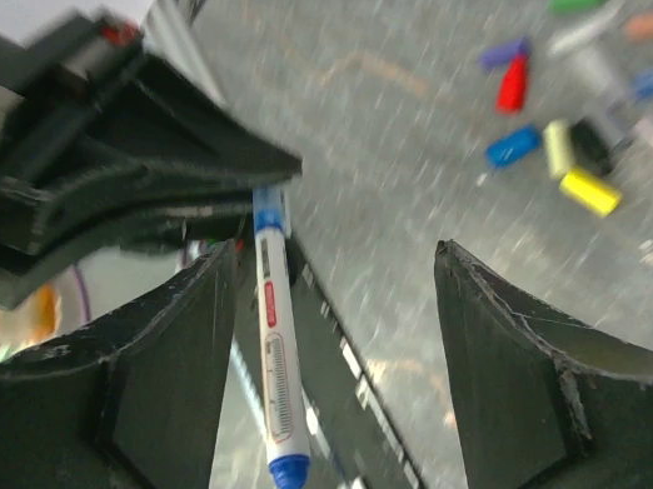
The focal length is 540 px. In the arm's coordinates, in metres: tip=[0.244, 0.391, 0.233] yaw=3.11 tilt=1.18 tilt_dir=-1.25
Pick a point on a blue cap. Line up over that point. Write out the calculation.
Blue cap: pixel (519, 141)
Spot straight below the gripper: (575, 265)
Offset right in the image ≈ -0.023 m
Offset up in the image ≈ 0.076 m
Image right, in the arm's axes = (cos(yaw), sin(yaw)) = (cos(3.11), sin(3.11)) = (-1.000, 0.032)
Image up, in the arm's axes = (-sin(yaw), cos(yaw)) = (-0.032, -1.000)
Move = offset right × image right + offset up × image up = -0.023 × (-1.000, 0.032) + 0.076 × (-0.032, -1.000) = (0.021, -0.077) m
New position = tip + move = (0.244, 0.391) + (0.021, -0.077) = (0.265, 0.314) m
Length of the move = √(0.021² + (-0.077)²) = 0.080 m
Lined up already (within 0.02 m)? 0.080 ≥ 0.02, so no
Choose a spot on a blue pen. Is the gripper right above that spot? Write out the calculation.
Blue pen: pixel (284, 402)
Spot straight below the gripper: (575, 265)
Offset right in the image ≈ -0.022 m
Offset up in the image ≈ -0.043 m
Image right, in the arm's axes = (cos(yaw), sin(yaw)) = (cos(3.11), sin(3.11)) = (-1.000, 0.032)
Image up, in the arm's axes = (-sin(yaw), cos(yaw)) = (-0.032, -1.000)
Move = offset right × image right + offset up × image up = -0.022 × (-1.000, 0.032) + (-0.043) × (-0.032, -1.000) = (0.023, 0.042) m
New position = tip + move = (0.244, 0.391) + (0.023, 0.042) = (0.267, 0.433) m
Length of the move = √(0.023² + 0.042²) = 0.048 m
Lined up (within 0.02 m)? 0.048 ≥ 0.02, so no
